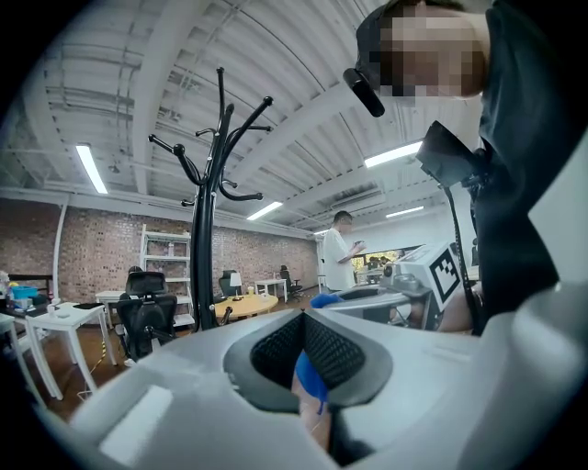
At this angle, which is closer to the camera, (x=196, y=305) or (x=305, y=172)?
(x=196, y=305)

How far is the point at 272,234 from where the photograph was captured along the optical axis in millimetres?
4881

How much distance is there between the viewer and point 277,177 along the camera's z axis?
8.810 feet

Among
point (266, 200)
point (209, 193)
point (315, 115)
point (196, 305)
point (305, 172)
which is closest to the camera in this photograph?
point (196, 305)

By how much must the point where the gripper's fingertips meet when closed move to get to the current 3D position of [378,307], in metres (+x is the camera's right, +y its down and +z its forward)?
(0.077, 0.021, 0.018)

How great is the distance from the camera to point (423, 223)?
11.878 feet

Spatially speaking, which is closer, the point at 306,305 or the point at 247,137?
the point at 247,137

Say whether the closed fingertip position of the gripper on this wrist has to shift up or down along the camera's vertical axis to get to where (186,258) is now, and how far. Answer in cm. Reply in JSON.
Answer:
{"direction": "down", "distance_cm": 33.1}

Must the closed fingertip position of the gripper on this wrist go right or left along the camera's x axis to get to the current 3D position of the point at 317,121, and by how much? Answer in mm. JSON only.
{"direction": "right", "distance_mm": 201}

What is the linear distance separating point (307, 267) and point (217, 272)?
3.378 m

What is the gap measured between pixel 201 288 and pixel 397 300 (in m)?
0.322

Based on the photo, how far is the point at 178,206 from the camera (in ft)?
8.265

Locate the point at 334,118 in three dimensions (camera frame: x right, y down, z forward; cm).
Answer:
(48.6, -158.1, 147.1)

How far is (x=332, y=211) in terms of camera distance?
4015 mm

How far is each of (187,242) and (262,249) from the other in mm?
2209

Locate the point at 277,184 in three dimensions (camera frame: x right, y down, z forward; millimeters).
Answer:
(-443, -1181, 2940)

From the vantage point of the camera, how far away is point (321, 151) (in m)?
2.082

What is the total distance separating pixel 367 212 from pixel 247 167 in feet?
13.534

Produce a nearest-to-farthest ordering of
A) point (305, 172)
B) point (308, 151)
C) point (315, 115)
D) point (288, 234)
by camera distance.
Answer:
1. point (315, 115)
2. point (308, 151)
3. point (305, 172)
4. point (288, 234)

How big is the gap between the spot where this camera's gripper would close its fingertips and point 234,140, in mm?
340

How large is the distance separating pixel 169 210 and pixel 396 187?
5707mm

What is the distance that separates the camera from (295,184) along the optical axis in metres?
2.970

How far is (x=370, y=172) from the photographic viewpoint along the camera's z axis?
7.577 feet

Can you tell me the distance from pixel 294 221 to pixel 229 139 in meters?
4.494

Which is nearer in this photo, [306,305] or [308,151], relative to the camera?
[308,151]

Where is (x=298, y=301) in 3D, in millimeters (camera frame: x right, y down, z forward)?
(4, 1949, 4049)

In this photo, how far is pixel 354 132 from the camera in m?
1.672
